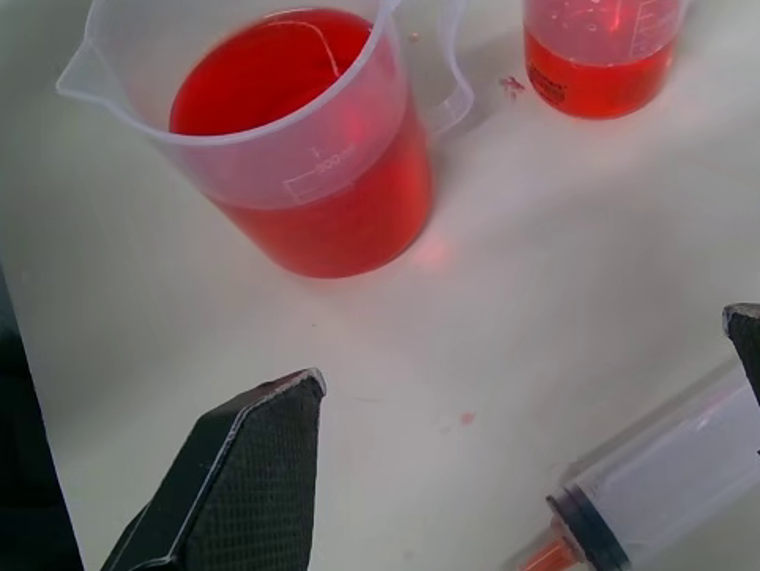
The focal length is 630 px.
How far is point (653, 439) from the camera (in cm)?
21.4
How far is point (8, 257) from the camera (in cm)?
27.8
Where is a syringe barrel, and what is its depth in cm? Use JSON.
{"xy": [691, 461], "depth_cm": 20.7}
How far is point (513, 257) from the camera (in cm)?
25.4
